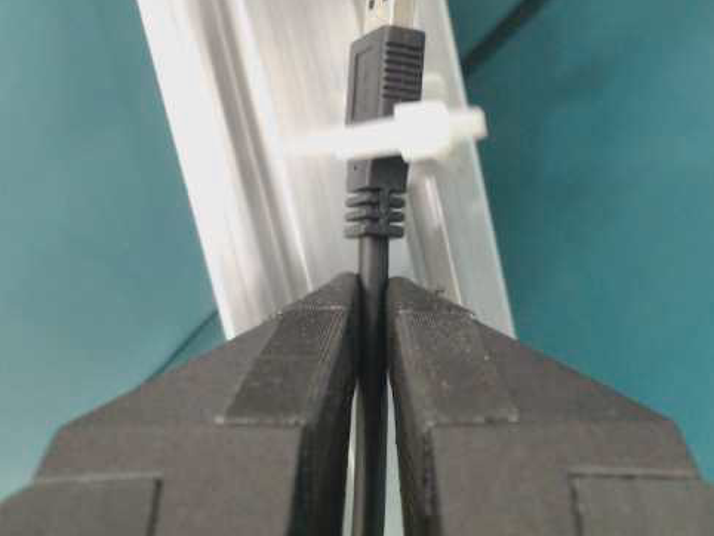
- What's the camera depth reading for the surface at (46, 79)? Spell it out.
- Twenty centimetres
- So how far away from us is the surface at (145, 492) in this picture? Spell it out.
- Seven centimetres
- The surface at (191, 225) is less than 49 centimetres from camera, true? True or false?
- True
